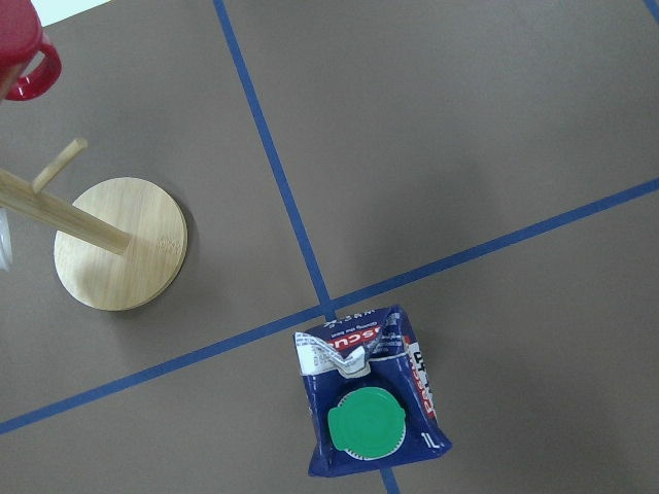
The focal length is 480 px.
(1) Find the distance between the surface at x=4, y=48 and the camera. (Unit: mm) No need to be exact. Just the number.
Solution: 188
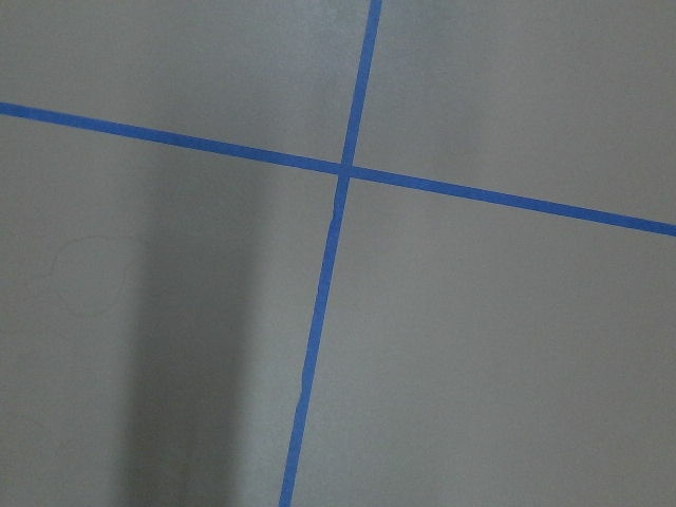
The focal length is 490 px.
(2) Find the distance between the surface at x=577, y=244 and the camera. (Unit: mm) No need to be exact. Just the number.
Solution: 427
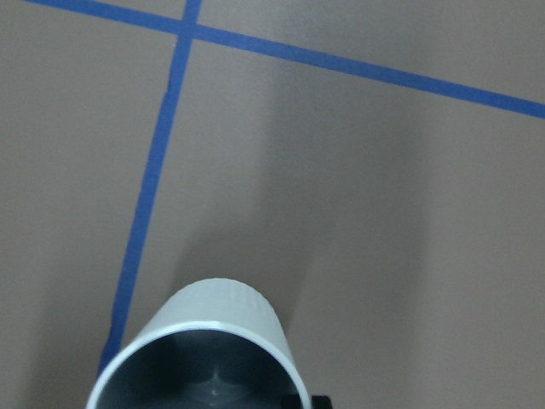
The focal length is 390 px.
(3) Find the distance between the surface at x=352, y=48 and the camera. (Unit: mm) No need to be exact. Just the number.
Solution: 259
